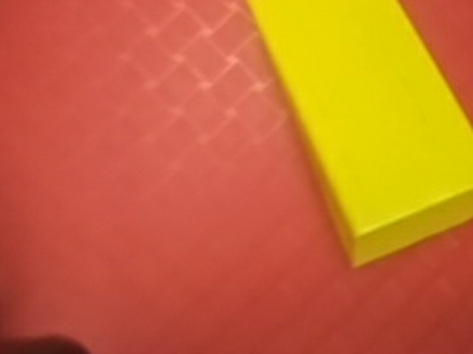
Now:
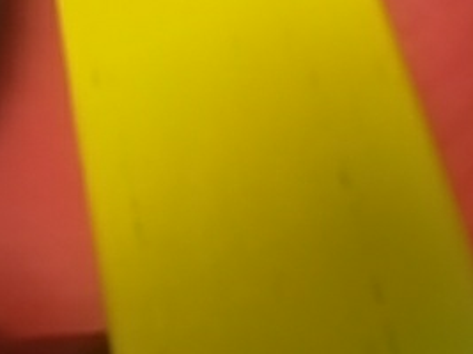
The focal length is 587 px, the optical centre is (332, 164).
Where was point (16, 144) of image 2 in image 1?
out of view
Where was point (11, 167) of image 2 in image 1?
out of view
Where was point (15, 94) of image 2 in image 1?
out of view
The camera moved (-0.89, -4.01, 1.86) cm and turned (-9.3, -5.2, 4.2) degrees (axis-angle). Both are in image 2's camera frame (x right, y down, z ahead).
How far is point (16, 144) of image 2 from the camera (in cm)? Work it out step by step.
Same point in image 1: out of view, so can't triangulate
Depth ≈ 10.6 cm
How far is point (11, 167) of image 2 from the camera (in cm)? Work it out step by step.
Same point in image 1: out of view, so can't triangulate
Depth ≈ 10.6 cm
